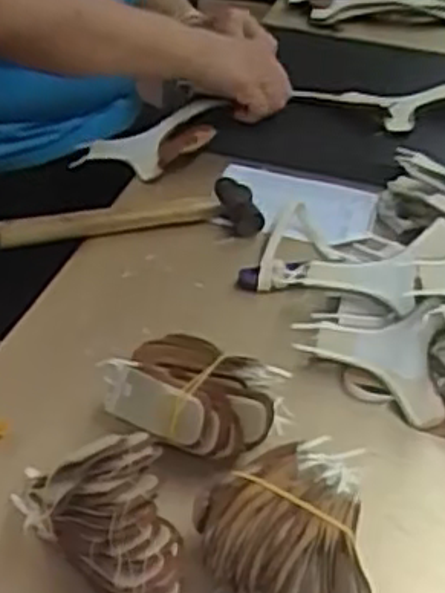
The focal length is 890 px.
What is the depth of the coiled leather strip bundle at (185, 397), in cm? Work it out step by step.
Edge pixels: (105, 360), (276, 426)
Actual span ≈ 11.1 cm
Apparent span = √((276 - 105)² + (426 - 360)²) = 183 px
Distance from the camera = focal length · actual span / apparent span = 890 · 11.1 / 183 = 54.0 cm
